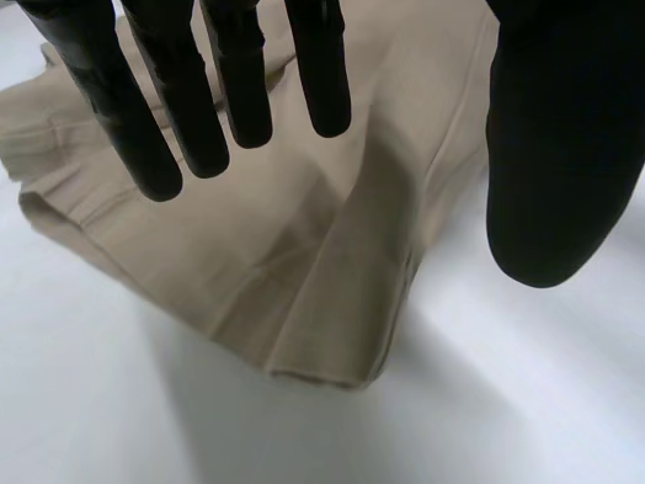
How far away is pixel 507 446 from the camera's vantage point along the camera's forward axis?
16.5 cm

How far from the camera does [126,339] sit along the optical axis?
0.693ft

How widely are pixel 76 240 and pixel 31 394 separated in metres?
0.087

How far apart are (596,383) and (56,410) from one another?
0.210 meters

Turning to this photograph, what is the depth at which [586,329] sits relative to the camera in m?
0.186

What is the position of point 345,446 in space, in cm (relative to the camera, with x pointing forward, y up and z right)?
(17.1, -7.3, 0.8)

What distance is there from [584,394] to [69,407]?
199 mm

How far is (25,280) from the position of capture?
0.811 feet

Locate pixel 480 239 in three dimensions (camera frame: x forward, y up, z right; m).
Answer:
(0.219, 0.001, 0.072)

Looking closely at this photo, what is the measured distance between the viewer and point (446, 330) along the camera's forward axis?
0.192 metres

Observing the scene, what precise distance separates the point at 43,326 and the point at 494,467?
0.661 ft

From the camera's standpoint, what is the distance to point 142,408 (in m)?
0.190

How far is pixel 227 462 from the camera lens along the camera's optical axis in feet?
0.570

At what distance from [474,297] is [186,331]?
124 mm

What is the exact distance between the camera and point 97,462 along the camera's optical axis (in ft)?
0.588

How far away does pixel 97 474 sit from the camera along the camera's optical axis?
0.177m

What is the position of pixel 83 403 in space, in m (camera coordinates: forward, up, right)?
(0.195, -0.066, -0.098)

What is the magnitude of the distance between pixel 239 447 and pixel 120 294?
0.321ft
